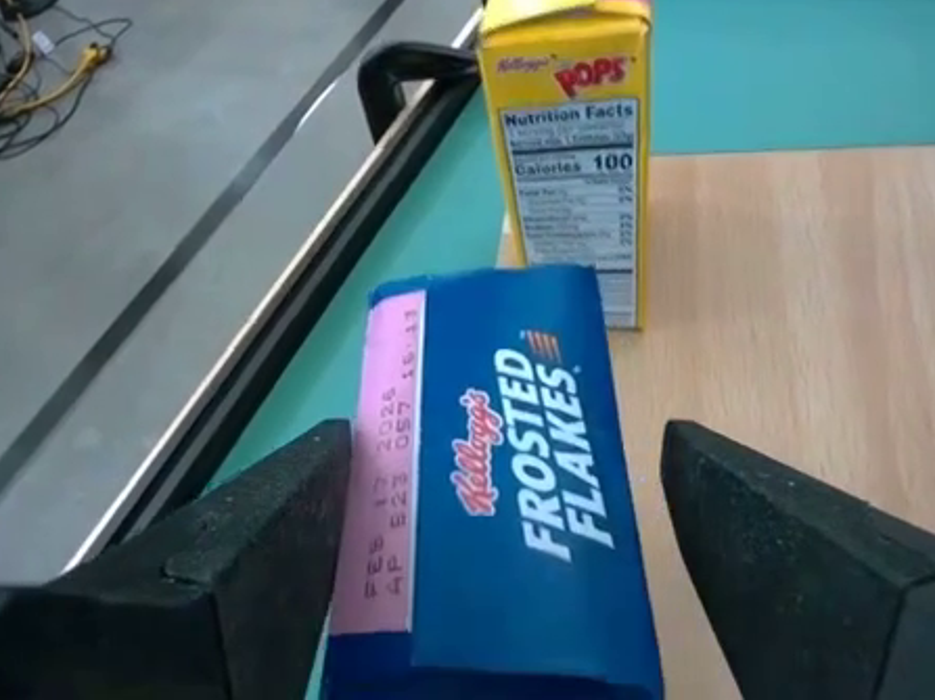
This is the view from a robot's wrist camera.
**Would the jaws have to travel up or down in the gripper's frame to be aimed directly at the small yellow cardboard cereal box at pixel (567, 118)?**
Up.

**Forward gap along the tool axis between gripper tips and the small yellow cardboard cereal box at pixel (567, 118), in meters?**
0.093 meters.

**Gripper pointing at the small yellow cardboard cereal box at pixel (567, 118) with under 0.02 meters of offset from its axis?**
Nope.

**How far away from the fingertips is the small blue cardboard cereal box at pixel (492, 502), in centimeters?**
2.1 centimeters.

